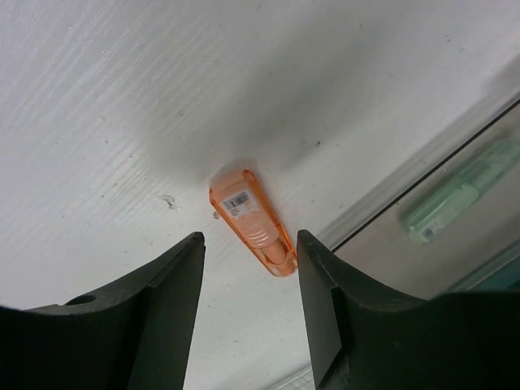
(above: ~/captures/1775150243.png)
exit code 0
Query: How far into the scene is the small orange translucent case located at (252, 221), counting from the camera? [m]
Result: 0.179 m.
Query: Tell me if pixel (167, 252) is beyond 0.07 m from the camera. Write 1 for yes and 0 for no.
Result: 1
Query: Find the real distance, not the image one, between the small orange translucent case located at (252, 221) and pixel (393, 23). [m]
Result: 0.120 m.
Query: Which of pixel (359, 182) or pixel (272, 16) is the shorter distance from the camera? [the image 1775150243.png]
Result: Pixel (272, 16).
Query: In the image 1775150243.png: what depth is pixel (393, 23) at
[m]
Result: 0.149 m.
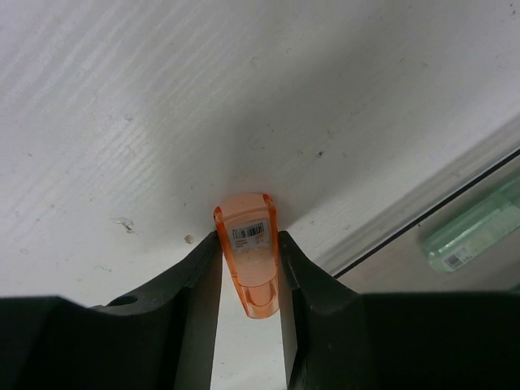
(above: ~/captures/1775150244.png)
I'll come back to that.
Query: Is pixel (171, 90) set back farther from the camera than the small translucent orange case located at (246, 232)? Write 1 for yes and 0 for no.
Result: 0
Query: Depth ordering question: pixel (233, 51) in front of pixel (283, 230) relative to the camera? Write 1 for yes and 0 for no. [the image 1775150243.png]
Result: 1
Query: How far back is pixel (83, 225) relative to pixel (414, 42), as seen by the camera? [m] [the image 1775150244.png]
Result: 0.024 m.
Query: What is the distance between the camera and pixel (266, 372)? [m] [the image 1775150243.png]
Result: 0.293 m.
